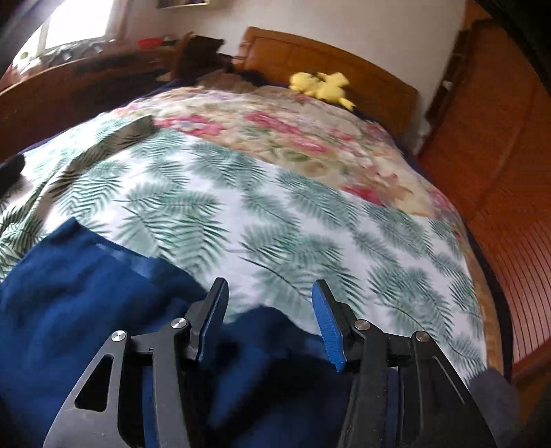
Pixel [124, 321] closer than the headboard located at [344, 69]? Write 1 for yes and 0 for no.
1
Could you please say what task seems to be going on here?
Handling or folding dark blue fabric
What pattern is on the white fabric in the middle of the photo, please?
Green leaf or fern print
Check whether the distance from the camera to pixel [257, 153] is below 330 millimetres. Write 1 for yes and 0 for no.
0
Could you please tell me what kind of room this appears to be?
It appears to be a bedroom with a large wooden bed.
